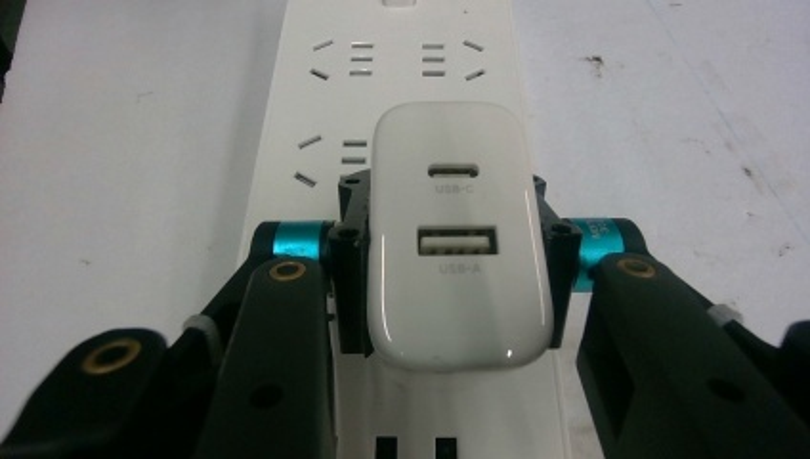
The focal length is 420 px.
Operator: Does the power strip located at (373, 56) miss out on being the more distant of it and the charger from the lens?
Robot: No.
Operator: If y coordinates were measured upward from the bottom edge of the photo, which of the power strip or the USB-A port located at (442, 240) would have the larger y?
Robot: The power strip.
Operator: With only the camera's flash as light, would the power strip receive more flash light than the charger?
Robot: No.
